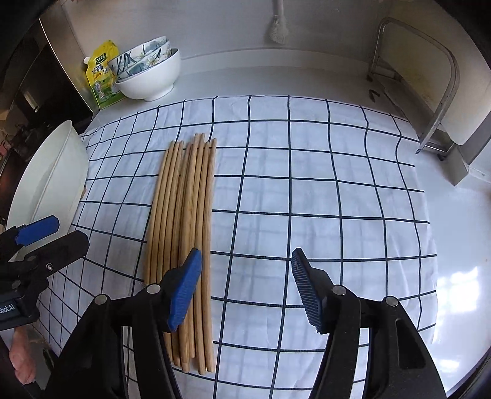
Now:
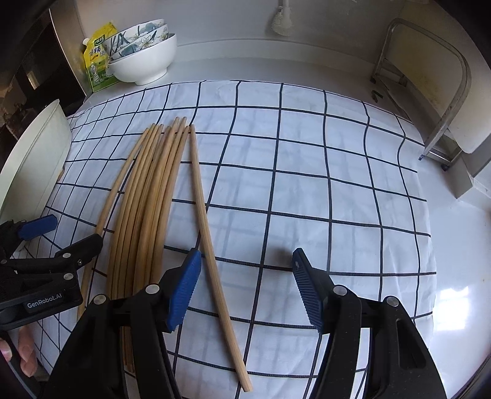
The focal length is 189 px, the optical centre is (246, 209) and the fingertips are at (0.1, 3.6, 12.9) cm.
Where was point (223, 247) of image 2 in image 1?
[254, 246]
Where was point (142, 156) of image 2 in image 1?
[169, 172]
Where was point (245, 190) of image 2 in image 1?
[268, 197]
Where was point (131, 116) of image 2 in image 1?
[148, 133]
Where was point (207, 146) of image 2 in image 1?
[229, 160]
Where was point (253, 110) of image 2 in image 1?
[265, 123]
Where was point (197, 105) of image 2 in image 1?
[213, 121]
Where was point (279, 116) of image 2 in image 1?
[289, 128]
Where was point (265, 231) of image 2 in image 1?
[288, 230]
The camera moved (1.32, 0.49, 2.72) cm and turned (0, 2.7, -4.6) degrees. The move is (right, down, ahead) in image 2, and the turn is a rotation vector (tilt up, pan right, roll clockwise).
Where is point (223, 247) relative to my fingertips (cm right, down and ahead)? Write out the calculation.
In image 1: (254, 246)
Lens distortion: small
With the camera's turn undone = (254, 246) rotated by (0, -2.7, 4.6) degrees = (242, 246)
Shift in x = 242 − 223 = 19 px
Pixels from centre = 242 − 246 = -4 px
Depth = (focal length × move right − pixels from centre × move ahead) / shift = (189 × 1.32 − (-4) × 2.72) / 19 = (249.48 − (-10.88)) / 19 = 260.36 / 19 = 13.7 cm
Right of the camera = (x − centre x) × depth / focal length = (223 − 246) × 13.7 / 189 = -1.7 cm
Down from the camera = (y − centre y) × depth / focal length = (247 − 209) × 13.7 / 189 = 2.8 cm
Offset = (right, down, depth) − fingertips = (-1.7, 2.8, 13.7) − (0.1, 3.6, 12.9) = (-1.8, -0.8, 0.8) cm
Between the fingers? maybe
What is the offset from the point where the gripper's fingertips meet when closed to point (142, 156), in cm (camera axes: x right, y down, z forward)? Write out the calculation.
In image 1: (169, 172)
Lens distortion: too large to triangulate
Depth by eye ≈ 16.5 cm
Right of the camera ≈ -10.5 cm
Down from the camera ≈ -5.4 cm
Offset = (right, down, depth) − fingertips = (-10.5, -5.4, 16.5) − (0.1, 3.6, 12.9) = (-10.6, -9.0, 3.6) cm
Between the fingers? no
